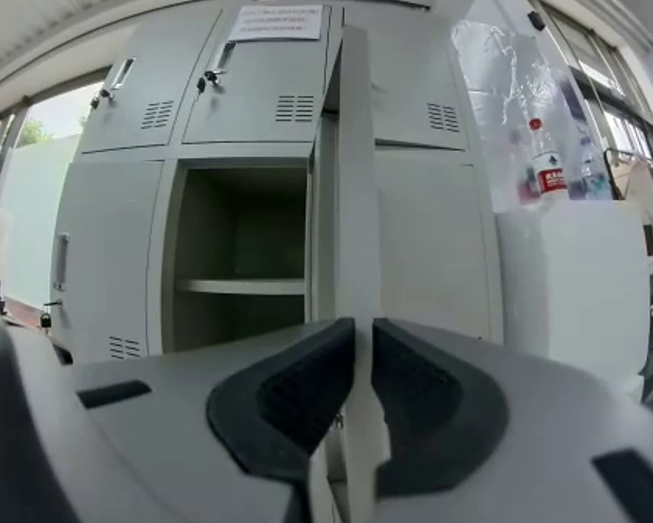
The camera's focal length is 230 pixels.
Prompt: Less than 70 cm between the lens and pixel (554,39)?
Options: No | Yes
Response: No

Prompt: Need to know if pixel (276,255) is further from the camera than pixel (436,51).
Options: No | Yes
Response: Yes

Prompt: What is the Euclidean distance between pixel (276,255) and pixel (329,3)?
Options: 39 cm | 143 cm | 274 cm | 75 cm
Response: 75 cm

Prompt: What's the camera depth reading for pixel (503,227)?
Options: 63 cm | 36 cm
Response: 36 cm

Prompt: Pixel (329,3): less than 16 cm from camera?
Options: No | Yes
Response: No

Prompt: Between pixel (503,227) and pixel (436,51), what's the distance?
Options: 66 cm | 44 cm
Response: 44 cm

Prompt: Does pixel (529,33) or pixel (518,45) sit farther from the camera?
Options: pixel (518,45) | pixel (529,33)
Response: pixel (529,33)

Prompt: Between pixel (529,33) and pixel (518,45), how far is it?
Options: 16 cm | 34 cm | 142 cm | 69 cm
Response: 142 cm

